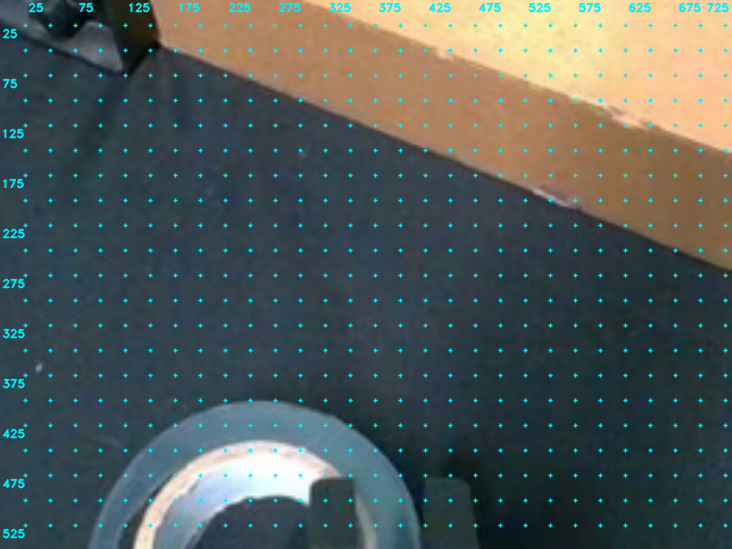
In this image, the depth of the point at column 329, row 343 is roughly 22 centimeters.
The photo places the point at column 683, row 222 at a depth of 22 centimeters.
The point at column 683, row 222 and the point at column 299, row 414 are 10 centimeters apart.
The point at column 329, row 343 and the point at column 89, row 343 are 5 centimeters apart.
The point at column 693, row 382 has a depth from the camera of 21 centimeters.
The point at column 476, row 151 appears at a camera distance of 23 centimeters.
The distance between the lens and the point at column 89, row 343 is 22 centimeters.
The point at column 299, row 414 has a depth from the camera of 20 centimeters.
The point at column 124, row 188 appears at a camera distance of 24 centimeters.
